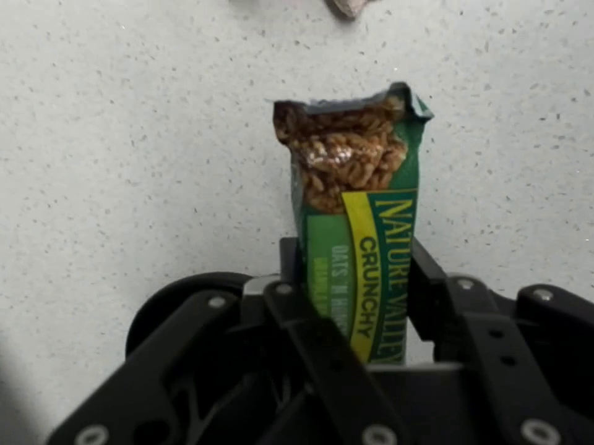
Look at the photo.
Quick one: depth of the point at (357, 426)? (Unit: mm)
73 millimetres
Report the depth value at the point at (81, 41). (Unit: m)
0.278 metres
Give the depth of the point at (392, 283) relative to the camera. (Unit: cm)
15.1 centimetres
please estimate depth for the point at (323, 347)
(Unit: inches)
3.8 inches
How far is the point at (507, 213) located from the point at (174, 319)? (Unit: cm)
22.1 centimetres
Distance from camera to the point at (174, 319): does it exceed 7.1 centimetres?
yes
